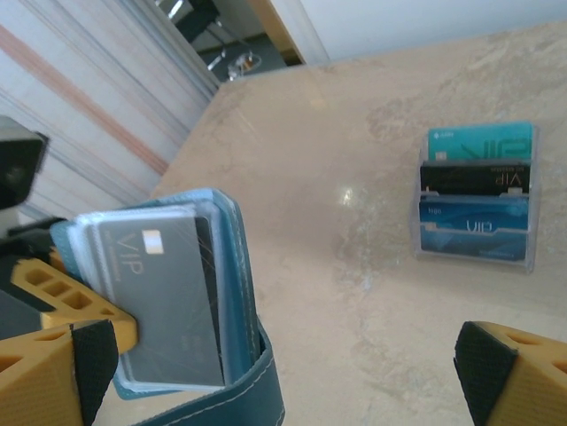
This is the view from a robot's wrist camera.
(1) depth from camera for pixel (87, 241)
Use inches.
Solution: It's 6.4 inches away.
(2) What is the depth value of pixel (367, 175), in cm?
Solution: Estimated at 47.1 centimeters.
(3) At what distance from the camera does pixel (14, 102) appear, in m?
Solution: 0.614 meters from the camera.
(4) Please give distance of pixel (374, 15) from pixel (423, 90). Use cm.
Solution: That's roughly 21.5 centimeters.
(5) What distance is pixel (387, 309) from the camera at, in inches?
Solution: Close to 14.3 inches.
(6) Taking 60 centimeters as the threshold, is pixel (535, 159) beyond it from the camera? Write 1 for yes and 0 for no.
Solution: 0
